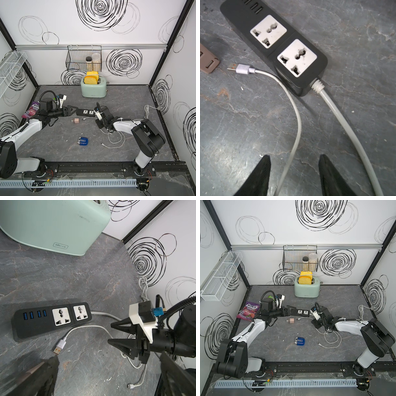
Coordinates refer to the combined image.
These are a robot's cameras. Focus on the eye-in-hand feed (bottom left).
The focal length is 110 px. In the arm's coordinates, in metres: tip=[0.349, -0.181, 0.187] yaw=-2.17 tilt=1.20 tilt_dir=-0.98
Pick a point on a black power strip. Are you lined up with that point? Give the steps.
Black power strip: pixel (52, 319)
Going straight down, the gripper lands at: (41, 369)
Gap right in the picture ~ -0.013 m, after correcting for the viewing angle (in raw pixels, the point is right of the landing spot)
Gap up in the picture ~ 0.079 m
Picture right, in the arm's axes = (cos(yaw), sin(yaw)) = (cos(-2.17), sin(-2.17)) = (-0.564, -0.826)
Picture up, in the arm's axes = (-sin(yaw), cos(yaw)) = (0.826, -0.564)
Move = gap right * picture right + gap up * picture up = -0.013 * (-0.564, -0.826) + 0.079 * (0.826, -0.564) = (0.073, -0.034) m
New position = tip + move = (0.349, -0.181) + (0.073, -0.034) = (0.422, -0.215) m
Distance to move = sqrt(0.073**2 + (-0.034)**2) = 0.081 m
Lined up (within 0.02 m)? 0.081 >= 0.02, so no
